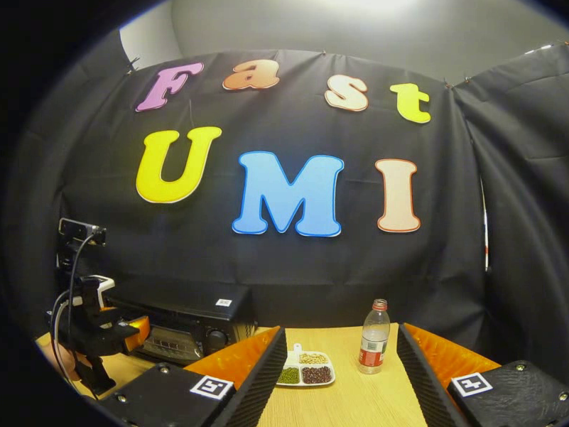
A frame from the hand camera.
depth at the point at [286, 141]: 704 millimeters
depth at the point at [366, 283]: 632 millimeters
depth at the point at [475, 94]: 676 millimeters
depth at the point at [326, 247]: 649 millimeters
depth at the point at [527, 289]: 393 millimeters
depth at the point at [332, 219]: 657 millimeters
